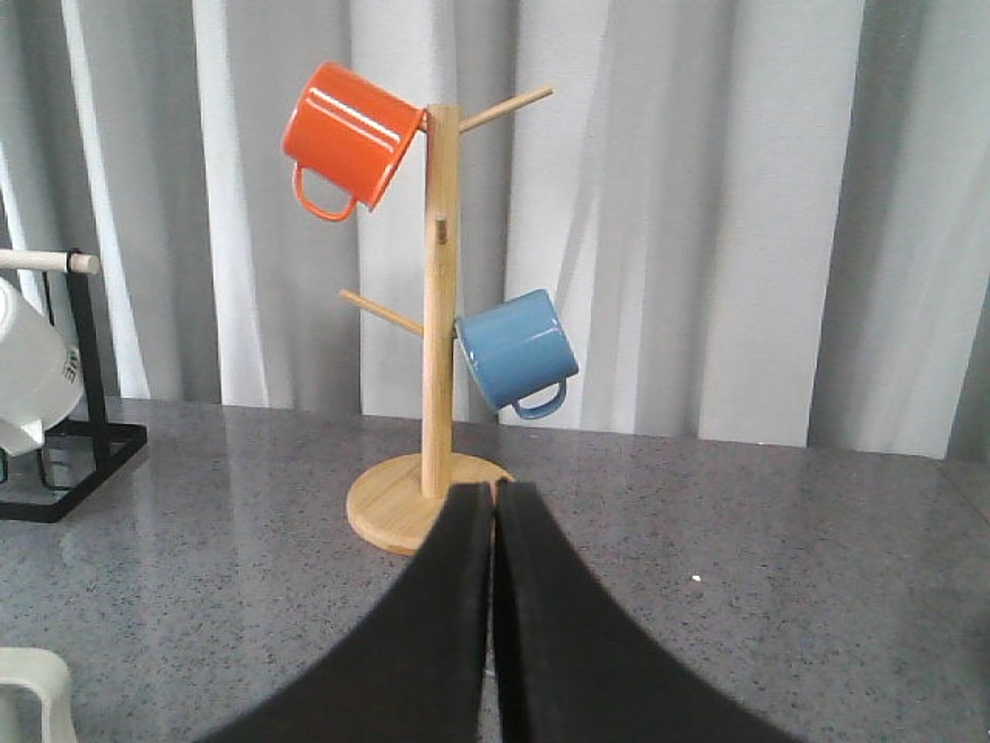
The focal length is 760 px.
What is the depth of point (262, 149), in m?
0.66
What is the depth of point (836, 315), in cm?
65.1
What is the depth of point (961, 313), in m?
0.62
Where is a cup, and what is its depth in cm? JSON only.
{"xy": [348, 132], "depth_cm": 45.6}
